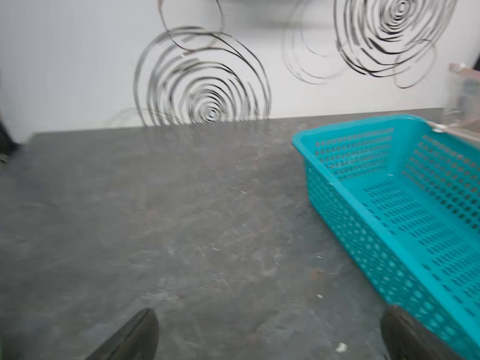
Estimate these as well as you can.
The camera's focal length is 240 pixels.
Which way is the basket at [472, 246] from the fingertips, left or right, and how far (cm)?
Answer: right by 30.5
Moving forward 42 cm along where it's aimed, does the hand stay short of the basket? (yes/no)
Answer: No.
